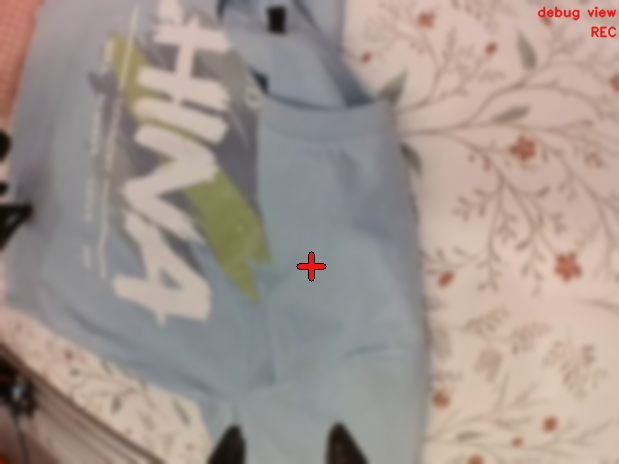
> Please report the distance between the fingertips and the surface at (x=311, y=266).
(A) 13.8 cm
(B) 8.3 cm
A
